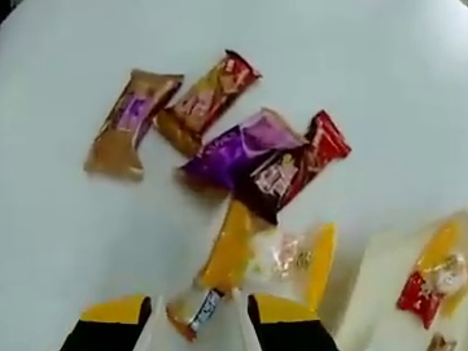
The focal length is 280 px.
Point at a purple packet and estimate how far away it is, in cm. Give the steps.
Position in the image: (265, 132)
Endpoints: (227, 130), (249, 165)
Size in the image = √((249 − 227)² + (165 − 130)²) = 41 px
Actual size ≈ 2.5 cm
Depth = focal length × actual size ÷ size in the image = 280 × 2.5 ÷ 41 = 17.1 cm
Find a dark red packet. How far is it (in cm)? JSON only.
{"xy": [276, 179], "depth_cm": 16.0}
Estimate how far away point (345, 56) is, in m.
0.214
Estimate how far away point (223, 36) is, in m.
0.214
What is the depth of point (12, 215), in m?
0.163
